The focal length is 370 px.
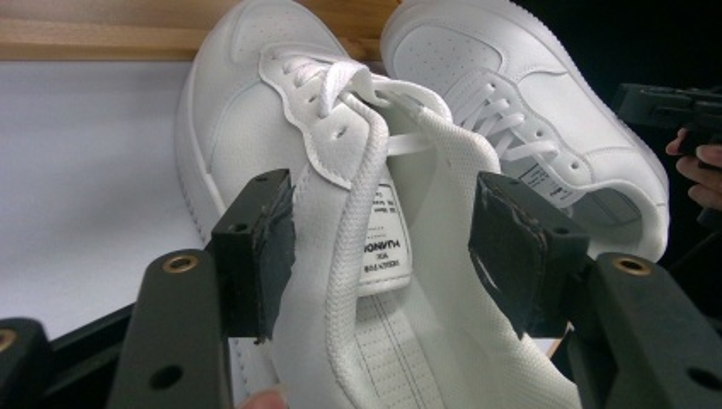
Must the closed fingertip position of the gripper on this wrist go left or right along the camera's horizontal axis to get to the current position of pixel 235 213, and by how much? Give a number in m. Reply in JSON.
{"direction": "left", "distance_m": 0.037}

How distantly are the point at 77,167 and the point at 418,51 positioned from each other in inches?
9.13

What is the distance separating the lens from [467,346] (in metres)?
0.15

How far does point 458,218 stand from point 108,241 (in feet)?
0.48

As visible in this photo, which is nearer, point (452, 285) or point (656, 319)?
point (656, 319)

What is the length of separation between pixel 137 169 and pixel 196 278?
5.58 inches

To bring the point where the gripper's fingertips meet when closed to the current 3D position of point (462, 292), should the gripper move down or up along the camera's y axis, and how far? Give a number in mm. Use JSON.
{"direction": "down", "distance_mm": 27}

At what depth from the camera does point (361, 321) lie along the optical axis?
6.40 inches

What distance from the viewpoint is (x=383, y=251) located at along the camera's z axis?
0.505 feet

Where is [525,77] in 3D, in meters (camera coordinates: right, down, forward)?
(0.117, -0.091, 0.262)

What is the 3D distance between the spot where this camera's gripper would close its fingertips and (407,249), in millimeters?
53

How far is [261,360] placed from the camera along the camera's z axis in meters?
0.14

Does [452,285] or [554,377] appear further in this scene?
[452,285]

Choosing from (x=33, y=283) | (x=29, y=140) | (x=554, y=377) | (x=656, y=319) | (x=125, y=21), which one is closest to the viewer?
(x=656, y=319)

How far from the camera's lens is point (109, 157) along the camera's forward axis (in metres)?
0.18

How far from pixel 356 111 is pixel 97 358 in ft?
0.29

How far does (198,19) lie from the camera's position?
26.2 centimetres

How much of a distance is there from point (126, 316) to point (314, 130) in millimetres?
72

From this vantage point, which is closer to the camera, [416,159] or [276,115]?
[276,115]

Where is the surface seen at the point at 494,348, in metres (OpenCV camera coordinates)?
(0.048, 0.052, 0.133)

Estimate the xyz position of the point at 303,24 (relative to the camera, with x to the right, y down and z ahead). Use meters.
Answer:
(-0.032, -0.102, 0.209)

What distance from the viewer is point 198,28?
0.26 metres

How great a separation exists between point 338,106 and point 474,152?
46mm

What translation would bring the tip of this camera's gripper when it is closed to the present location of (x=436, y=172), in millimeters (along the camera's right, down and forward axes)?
(22, -21, 39)

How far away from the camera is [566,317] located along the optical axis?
0.264ft

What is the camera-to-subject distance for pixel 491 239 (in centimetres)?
9.7

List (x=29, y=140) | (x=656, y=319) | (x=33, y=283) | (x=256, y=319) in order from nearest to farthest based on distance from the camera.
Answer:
1. (x=656, y=319)
2. (x=256, y=319)
3. (x=33, y=283)
4. (x=29, y=140)
